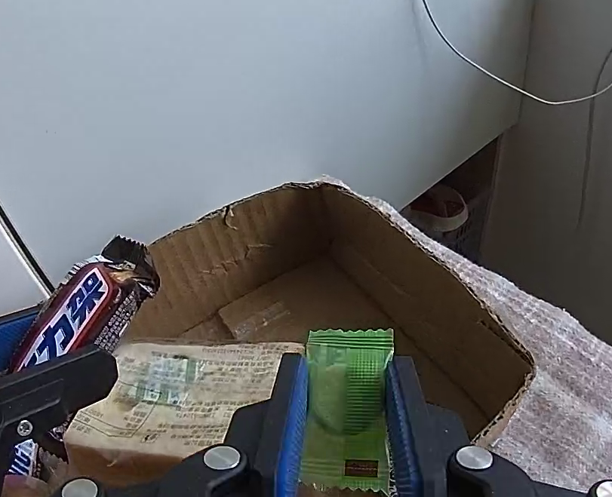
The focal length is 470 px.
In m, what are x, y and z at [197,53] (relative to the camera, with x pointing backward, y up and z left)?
(-0.264, 0.119, 0.068)

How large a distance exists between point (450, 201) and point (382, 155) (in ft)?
0.925

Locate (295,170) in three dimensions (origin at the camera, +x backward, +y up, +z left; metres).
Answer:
(-0.374, 0.063, 0.009)

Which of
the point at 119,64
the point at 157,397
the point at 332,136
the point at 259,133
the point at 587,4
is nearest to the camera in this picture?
the point at 157,397

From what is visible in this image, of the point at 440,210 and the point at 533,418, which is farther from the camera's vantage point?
the point at 440,210

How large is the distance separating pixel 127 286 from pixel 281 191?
13.3 cm

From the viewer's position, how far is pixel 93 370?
0.130 metres

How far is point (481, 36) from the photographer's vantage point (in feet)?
1.482

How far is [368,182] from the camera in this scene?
1.479ft

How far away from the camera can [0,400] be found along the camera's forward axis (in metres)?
0.103

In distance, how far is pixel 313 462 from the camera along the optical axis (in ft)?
0.387

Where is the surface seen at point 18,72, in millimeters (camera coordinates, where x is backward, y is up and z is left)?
(-194, 90, 149)

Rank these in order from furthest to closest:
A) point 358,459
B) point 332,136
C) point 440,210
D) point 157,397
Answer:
point 440,210
point 332,136
point 157,397
point 358,459

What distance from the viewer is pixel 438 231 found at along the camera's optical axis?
664 mm

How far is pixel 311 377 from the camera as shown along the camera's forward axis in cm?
12.6

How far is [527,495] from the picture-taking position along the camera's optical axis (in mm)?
64

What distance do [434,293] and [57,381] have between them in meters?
0.165

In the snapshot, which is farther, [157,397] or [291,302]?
[291,302]

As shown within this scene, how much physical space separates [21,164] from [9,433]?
0.173m

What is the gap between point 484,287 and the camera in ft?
0.868

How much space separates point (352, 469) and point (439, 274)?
11.3 centimetres

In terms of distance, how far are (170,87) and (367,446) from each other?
233mm

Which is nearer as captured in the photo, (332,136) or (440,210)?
(332,136)
